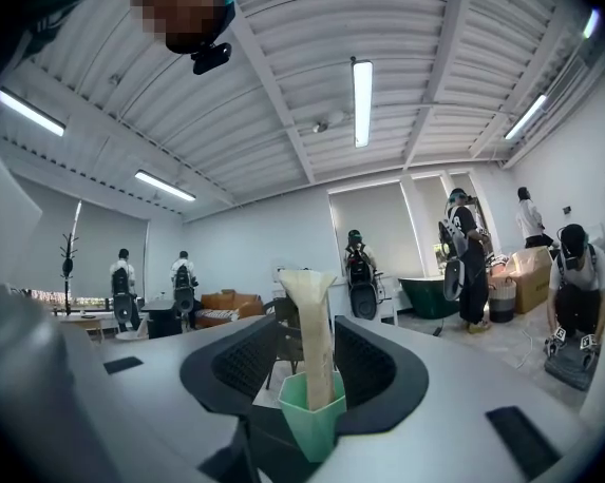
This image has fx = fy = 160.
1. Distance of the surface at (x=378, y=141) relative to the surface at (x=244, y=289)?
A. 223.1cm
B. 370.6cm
B
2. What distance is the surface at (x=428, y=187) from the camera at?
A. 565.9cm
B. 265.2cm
B
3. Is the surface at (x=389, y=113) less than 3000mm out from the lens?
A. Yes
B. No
A
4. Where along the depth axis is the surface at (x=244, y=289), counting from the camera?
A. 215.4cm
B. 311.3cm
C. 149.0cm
B
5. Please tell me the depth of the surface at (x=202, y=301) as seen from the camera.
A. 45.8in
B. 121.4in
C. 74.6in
B
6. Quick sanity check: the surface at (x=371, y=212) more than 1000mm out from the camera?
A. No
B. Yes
B
